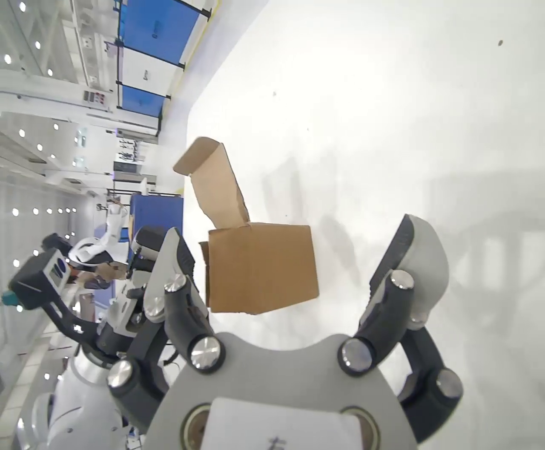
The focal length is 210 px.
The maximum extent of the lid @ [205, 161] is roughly 3.8 inches.
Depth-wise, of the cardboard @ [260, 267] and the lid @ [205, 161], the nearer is the cardboard.
